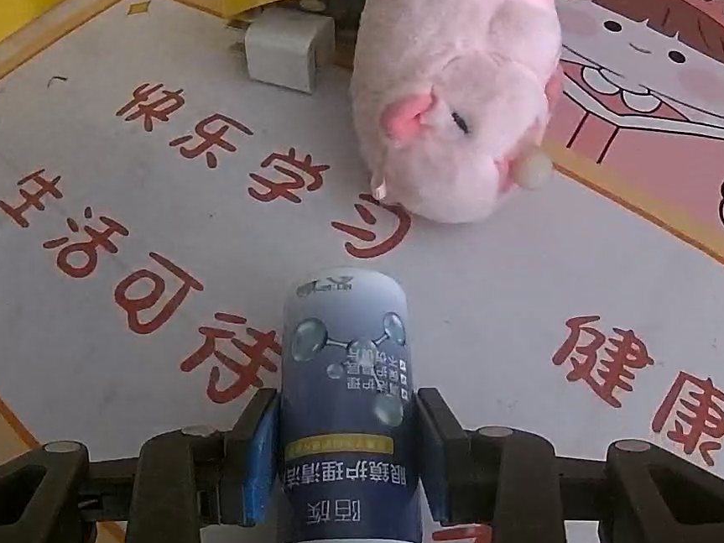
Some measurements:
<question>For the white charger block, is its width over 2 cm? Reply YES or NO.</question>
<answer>YES</answer>
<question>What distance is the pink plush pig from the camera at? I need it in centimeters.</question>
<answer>17.7 cm</answer>
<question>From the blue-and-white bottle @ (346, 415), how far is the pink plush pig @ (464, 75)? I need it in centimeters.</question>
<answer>10.8 cm</answer>
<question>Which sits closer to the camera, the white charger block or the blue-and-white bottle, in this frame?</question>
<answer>The blue-and-white bottle</answer>
